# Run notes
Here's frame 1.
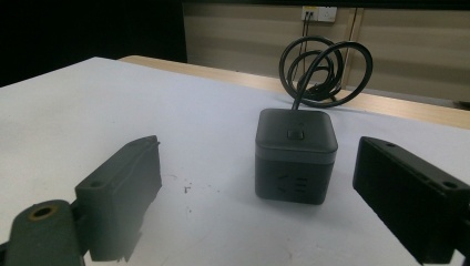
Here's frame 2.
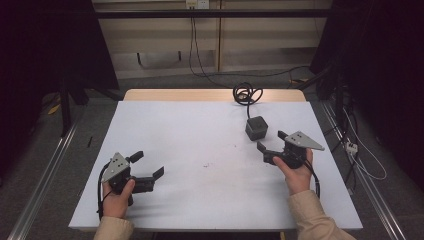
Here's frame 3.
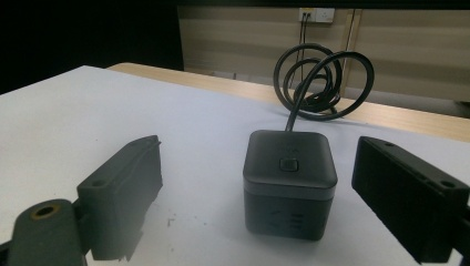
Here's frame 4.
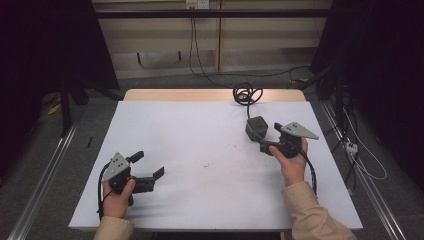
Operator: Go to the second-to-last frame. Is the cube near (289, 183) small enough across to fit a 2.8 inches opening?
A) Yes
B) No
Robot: A
